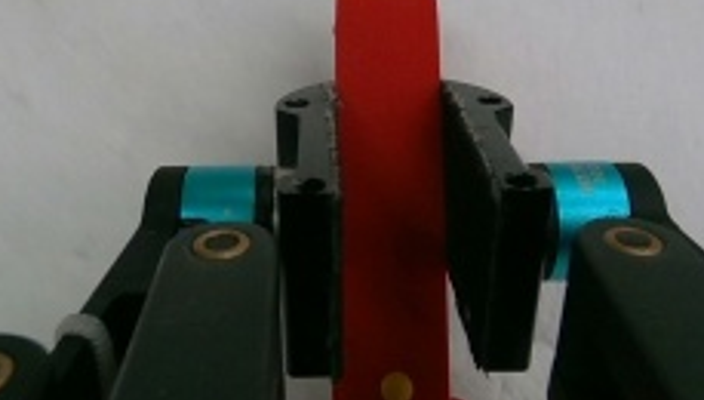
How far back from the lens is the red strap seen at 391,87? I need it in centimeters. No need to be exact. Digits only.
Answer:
11
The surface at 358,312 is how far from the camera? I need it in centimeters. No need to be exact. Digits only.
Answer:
10
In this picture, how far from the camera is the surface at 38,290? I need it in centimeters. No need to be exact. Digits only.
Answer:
11
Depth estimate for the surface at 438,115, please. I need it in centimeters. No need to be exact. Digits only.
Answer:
11
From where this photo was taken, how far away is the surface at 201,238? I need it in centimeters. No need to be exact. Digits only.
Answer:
8
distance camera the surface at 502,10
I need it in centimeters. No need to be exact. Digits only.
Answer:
14
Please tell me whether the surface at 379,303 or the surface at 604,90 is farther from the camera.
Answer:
surface at 604,90
